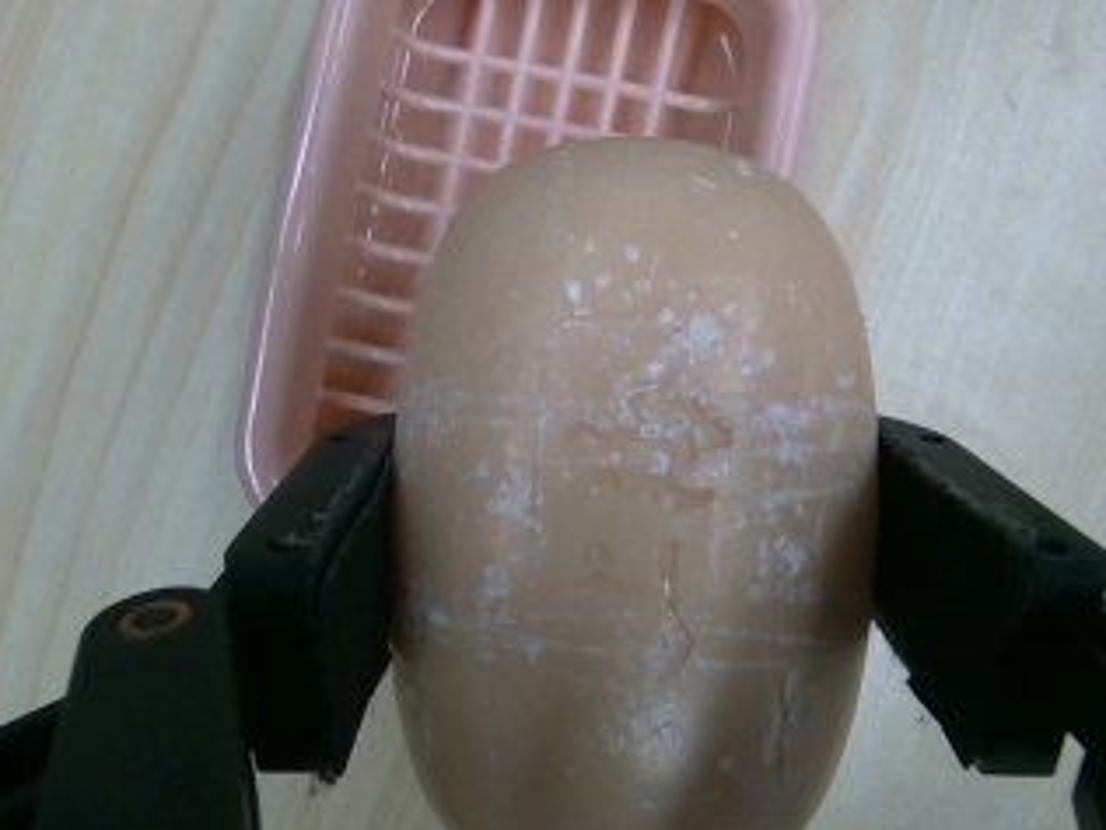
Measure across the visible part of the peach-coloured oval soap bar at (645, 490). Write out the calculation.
True size ≈ 5.2 cm
Endpoints: (397, 490), (873, 490)
Size in pixels = 873 - 397 = 476 px
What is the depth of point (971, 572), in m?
0.074
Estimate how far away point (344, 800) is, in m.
0.168
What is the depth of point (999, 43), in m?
0.155
